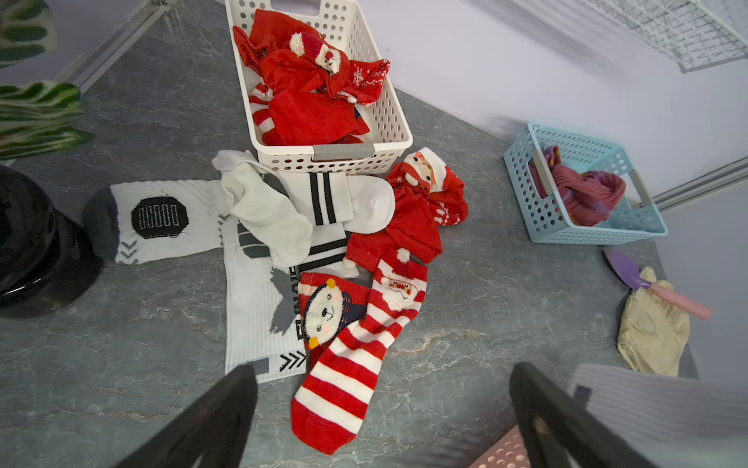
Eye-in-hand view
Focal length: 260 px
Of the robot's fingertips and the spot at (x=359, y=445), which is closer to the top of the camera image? The robot's fingertips.
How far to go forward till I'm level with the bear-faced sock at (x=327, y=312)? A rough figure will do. 17 cm.
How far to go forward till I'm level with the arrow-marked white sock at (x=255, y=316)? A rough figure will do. 16 cm.
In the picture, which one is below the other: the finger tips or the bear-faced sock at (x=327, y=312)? The finger tips.
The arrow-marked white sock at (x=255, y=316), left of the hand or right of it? Left.
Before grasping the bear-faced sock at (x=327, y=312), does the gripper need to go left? Yes.
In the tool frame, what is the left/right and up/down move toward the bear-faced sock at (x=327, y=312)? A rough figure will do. Left by 6 cm / down by 13 cm.
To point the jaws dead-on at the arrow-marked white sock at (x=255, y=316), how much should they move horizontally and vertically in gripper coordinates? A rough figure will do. Left by 14 cm / down by 13 cm.
